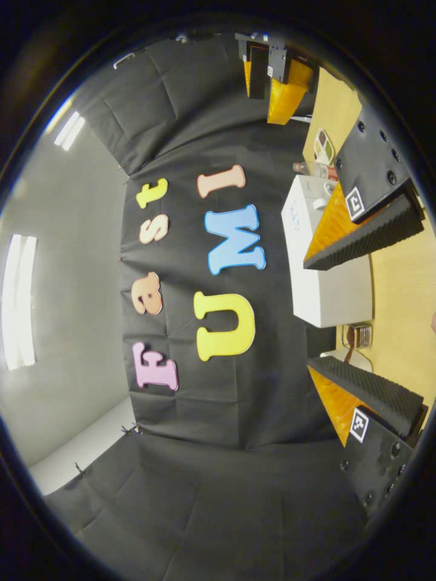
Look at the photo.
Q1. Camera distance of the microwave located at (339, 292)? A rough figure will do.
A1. 0.42 metres

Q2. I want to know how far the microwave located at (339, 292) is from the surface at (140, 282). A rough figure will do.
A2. 1.20 metres

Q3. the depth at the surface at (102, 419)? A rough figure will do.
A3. 1.70 metres

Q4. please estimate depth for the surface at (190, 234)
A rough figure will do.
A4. 1.07 metres

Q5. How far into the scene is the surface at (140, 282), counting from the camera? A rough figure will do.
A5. 1.17 metres

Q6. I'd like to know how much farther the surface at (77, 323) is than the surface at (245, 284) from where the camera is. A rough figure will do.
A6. 0.82 metres

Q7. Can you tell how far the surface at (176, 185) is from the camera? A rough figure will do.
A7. 1.16 metres

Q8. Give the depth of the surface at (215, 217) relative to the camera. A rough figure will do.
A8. 1.03 metres

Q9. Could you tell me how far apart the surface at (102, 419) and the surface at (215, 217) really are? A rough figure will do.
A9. 2.81 metres

